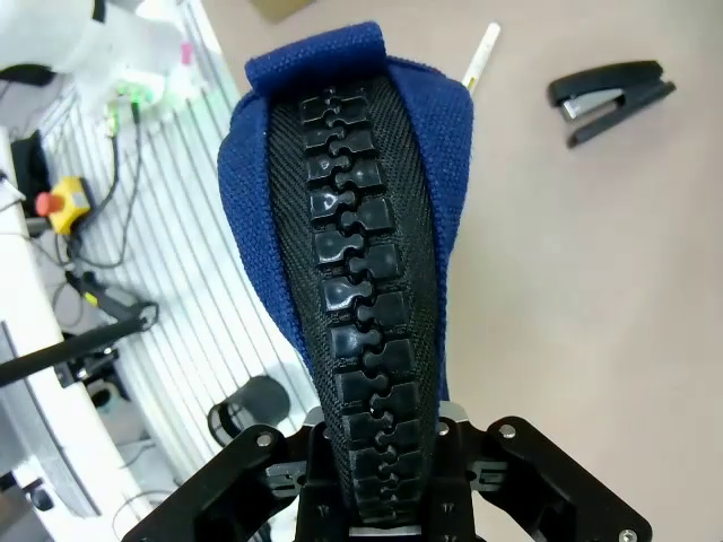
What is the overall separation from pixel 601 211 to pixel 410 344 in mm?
300

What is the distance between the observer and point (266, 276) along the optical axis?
73 mm

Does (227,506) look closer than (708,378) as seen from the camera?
Yes

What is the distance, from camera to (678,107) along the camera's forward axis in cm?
26.0

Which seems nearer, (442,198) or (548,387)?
(442,198)

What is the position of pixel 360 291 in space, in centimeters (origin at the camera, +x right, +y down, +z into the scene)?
(0.0, 0.2, 6.7)

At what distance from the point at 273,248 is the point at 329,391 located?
0.089ft

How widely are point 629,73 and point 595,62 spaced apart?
0.033 meters

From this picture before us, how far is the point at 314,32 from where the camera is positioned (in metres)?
0.310

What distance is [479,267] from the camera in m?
0.321

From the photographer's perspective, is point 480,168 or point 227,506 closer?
point 227,506

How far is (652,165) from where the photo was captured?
276 millimetres

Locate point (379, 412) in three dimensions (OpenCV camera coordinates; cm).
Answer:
(0.3, 2.4, 7.2)

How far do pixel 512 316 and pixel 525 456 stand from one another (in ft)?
0.813

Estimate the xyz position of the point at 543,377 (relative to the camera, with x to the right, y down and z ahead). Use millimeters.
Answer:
(158, 86, 326)

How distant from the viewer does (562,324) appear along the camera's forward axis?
1.034 ft

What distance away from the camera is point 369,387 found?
0.071 metres

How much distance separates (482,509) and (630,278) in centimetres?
26.5

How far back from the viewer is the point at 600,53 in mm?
268

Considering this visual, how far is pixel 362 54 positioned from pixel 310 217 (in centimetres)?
3.4

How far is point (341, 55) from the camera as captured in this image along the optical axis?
0.071 m
